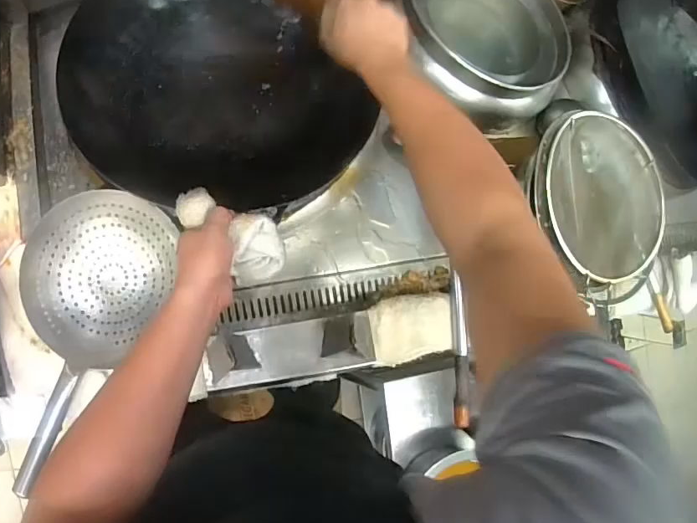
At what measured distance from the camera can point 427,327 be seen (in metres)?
0.779

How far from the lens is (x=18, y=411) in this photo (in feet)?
2.236

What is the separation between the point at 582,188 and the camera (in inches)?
27.93

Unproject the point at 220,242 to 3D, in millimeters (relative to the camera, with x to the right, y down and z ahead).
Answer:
(-130, -20, 516)

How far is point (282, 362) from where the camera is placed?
724mm

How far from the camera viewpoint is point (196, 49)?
69.3cm

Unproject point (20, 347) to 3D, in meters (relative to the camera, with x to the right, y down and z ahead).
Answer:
(-0.485, 0.124, 0.647)

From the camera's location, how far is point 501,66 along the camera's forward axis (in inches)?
36.71

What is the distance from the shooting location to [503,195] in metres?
0.422

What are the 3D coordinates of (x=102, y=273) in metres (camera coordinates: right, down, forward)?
(-0.363, 0.013, 0.702)

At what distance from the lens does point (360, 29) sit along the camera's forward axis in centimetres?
54.0

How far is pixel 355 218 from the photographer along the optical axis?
0.852 m
